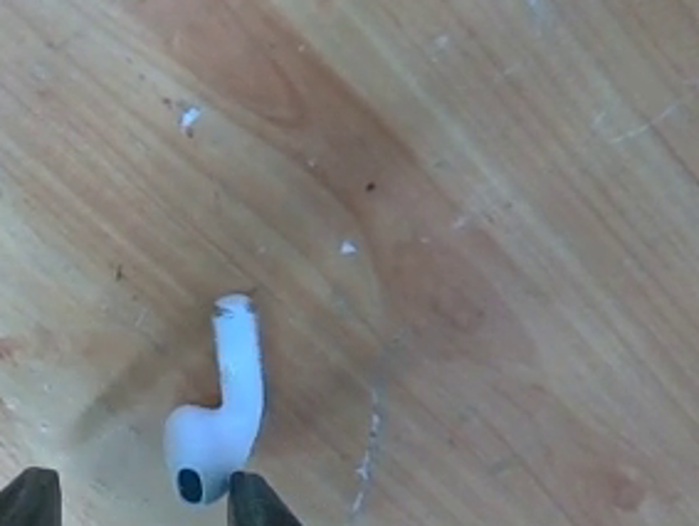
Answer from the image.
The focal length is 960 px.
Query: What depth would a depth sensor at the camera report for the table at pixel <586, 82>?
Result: That's 0.136 m.
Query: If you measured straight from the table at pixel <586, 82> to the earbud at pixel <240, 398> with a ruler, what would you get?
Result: ~0.066 m
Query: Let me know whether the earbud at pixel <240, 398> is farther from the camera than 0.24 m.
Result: No.
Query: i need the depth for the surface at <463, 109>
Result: I'd estimate 0.135 m.
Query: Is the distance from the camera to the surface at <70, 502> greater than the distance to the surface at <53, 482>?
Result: Yes.
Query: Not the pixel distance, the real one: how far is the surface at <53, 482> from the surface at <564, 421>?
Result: Roughly 0.080 m in a straight line.
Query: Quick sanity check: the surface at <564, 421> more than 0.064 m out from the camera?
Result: Yes.
